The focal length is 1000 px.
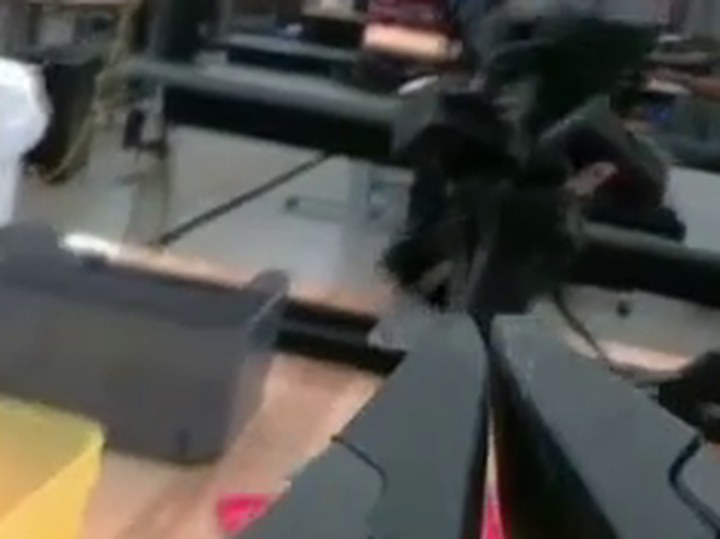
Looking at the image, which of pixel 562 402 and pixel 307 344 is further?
pixel 307 344

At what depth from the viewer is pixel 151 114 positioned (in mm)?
1168

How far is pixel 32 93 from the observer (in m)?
3.663

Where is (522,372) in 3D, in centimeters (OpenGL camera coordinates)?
(1.5, -0.9, -9.0)

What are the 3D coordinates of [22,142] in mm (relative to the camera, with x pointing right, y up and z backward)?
(-1250, 477, -3706)

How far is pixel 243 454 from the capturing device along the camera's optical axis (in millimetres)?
585

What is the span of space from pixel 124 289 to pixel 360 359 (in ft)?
0.576

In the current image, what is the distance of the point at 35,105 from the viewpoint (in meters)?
3.673

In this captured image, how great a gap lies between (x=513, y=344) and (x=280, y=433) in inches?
20.95

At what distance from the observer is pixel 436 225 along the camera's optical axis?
57.6cm

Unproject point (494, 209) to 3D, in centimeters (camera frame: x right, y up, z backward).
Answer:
(7.1, 3.2, -52.0)

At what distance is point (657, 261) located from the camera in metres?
1.017

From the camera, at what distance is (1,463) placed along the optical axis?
0.452 meters

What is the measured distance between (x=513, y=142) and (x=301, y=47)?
844 millimetres

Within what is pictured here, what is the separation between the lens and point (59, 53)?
4.156m

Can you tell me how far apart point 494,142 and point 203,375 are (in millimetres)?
200

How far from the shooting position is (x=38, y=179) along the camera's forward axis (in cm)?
395.7

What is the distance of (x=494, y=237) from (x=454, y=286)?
0.172 feet
